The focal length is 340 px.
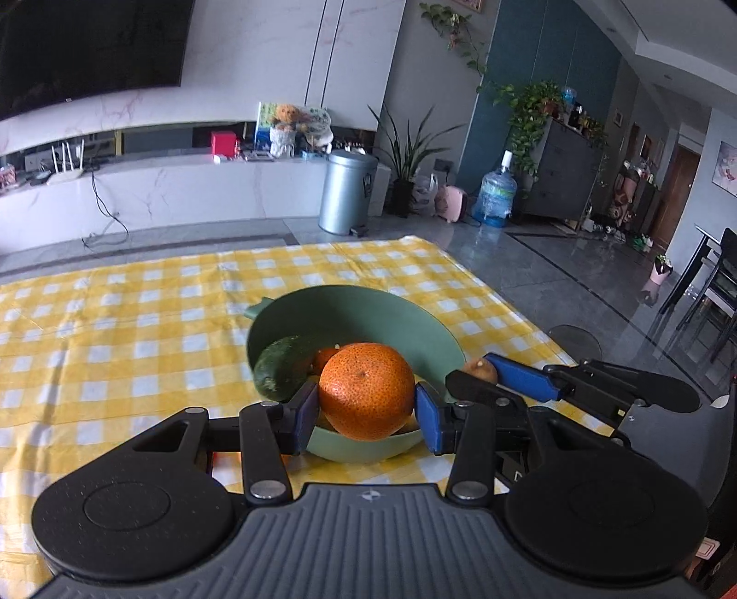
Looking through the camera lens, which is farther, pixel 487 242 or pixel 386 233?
pixel 487 242

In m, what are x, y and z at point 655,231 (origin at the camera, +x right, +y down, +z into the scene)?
(4.443, -1.183, 3.868)

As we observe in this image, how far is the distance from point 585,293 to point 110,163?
108.46 inches

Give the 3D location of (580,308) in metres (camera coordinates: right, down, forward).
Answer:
(1.137, 0.007, 1.615)

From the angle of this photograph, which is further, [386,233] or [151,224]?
[386,233]

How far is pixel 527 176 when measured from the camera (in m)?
2.419

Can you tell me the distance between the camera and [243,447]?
76mm

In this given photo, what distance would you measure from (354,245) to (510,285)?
123.1 centimetres

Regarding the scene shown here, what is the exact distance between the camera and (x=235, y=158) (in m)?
1.506

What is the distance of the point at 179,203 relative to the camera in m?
1.419

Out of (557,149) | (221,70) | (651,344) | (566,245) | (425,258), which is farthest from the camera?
(566,245)

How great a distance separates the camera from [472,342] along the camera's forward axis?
1.525ft

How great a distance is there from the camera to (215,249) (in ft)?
4.483

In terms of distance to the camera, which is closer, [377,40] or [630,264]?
[377,40]

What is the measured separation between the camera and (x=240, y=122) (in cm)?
155.9

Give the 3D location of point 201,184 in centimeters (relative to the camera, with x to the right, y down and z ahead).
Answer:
(-80.3, -58.7, 142.6)

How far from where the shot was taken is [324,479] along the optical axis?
0.262 metres

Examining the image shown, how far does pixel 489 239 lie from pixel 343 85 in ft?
4.414

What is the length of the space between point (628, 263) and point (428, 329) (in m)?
3.673

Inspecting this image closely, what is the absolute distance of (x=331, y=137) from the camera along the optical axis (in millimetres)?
1761

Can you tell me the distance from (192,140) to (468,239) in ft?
5.644

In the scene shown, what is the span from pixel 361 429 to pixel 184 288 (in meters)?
0.407

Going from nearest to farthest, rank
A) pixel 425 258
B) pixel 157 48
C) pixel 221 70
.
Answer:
pixel 425 258 → pixel 157 48 → pixel 221 70
